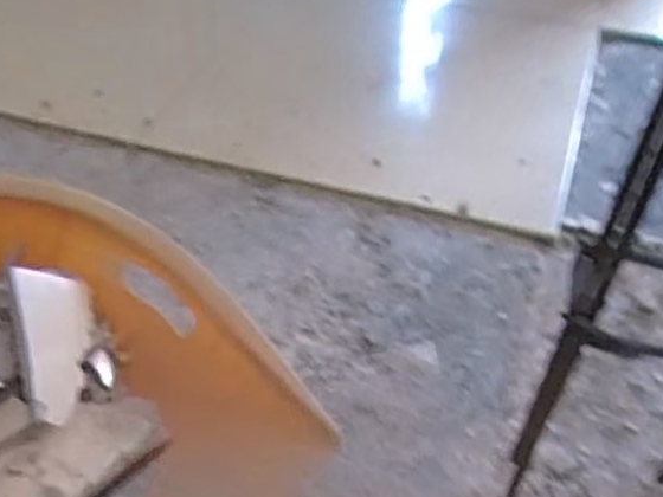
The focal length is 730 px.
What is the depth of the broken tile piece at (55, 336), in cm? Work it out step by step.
Endpoints: (46, 271), (61, 425)
True size ≈ 11.9 cm
Size in the image = √((61 - 46)² + (425 - 271)²) = 155 px
Distance from the camera = focal length × true size / size in the image = 730 × 11.9 / 155 = 56.0 cm
